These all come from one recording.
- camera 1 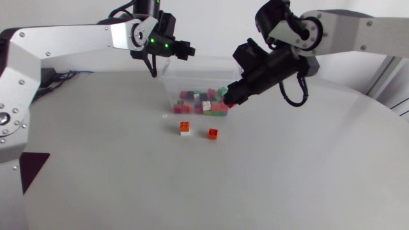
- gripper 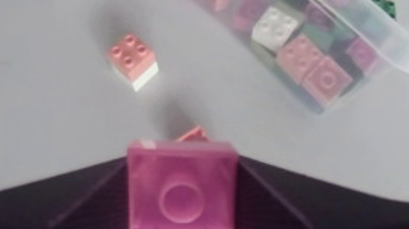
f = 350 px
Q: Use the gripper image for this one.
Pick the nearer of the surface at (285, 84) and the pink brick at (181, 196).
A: the pink brick at (181, 196)
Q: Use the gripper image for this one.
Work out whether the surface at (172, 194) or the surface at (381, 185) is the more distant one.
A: the surface at (381, 185)
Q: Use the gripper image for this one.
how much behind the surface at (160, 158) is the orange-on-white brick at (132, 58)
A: 20.1 cm
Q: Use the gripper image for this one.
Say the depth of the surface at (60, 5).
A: 36.8 cm
